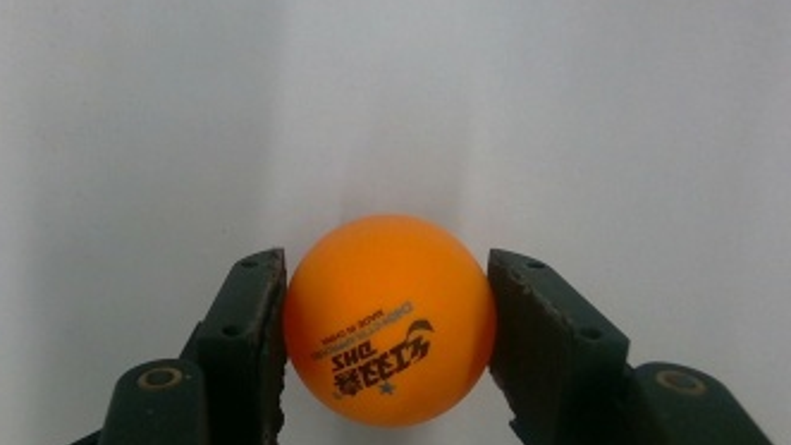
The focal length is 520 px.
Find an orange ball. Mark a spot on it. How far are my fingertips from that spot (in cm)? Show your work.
Where the fingertips would meet: at (386, 293), depth ≈ 11.4 cm
Orange ball: at (388, 317), depth ≈ 7.3 cm
Ahead = object depth - fingertip depth = 7.3 - 11.4 = -4.1 cm
Right of the fingertips ≈ -0.3 cm
Down from the fingertips ≈ 0.1 cm
Distance = sqrt(ahead^2 + right^2 + down^2) = sqrt((-4.1)^2 + (-0.3)^2 + 0.1^2) = 4.1 cm
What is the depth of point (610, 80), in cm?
12.9
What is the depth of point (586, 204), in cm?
13.2
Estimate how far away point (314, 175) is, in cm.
13.7
